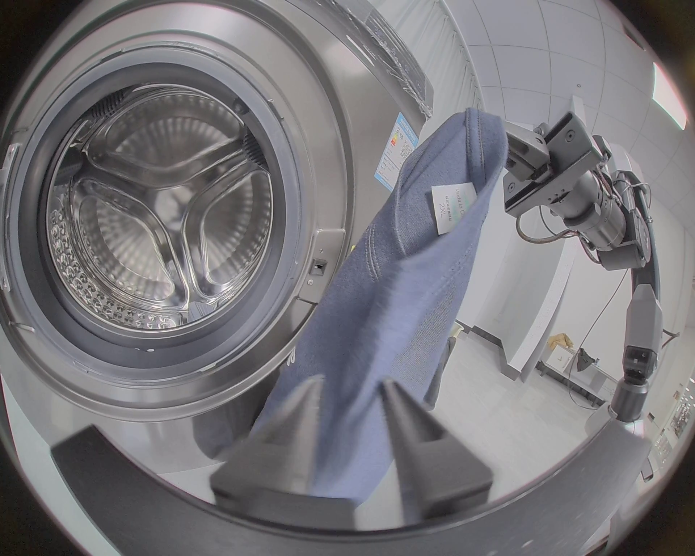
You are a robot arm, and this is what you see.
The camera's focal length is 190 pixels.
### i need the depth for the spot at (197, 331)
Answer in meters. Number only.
0.211

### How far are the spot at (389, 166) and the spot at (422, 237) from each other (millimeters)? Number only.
189

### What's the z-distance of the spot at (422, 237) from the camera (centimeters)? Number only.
10.4

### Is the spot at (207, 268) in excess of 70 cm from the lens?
No.

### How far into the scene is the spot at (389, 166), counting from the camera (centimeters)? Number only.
23.6

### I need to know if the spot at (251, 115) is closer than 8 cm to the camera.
No.

